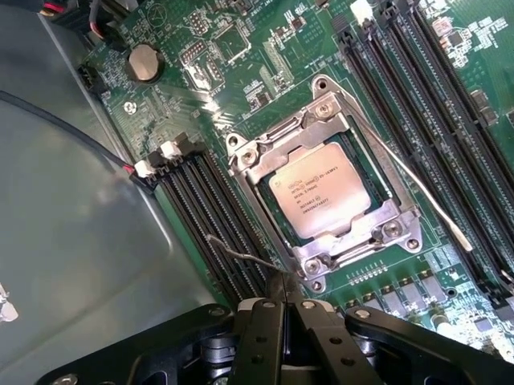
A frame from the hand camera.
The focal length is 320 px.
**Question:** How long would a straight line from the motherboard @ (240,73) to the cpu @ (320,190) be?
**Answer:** about 7.7 centimeters

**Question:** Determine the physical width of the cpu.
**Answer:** about 4.3 centimeters

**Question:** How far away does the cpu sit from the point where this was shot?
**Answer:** about 16.3 centimeters

